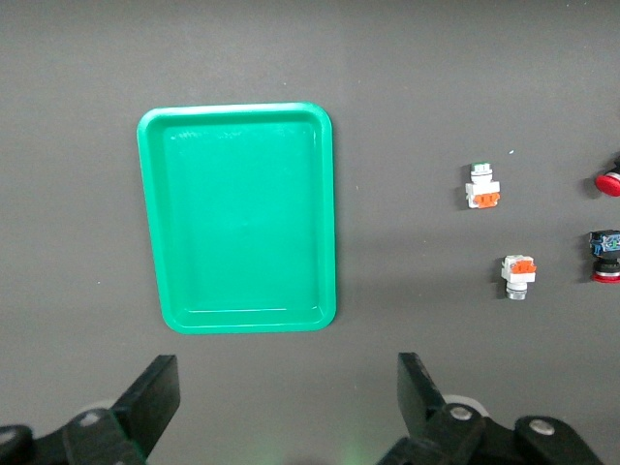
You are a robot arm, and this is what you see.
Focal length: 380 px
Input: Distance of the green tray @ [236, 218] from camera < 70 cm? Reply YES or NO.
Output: YES
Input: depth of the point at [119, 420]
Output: Roughly 11.1 cm from the viewpoint.
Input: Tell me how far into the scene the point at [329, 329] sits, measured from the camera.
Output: The depth is 60.3 cm.
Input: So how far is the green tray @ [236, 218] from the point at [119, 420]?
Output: Close to 45.7 cm.
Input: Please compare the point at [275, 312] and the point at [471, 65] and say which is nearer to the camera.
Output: The point at [471, 65] is nearer the lens.
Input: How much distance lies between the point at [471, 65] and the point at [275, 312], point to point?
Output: 45.4 cm
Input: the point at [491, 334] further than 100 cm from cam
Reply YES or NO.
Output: NO
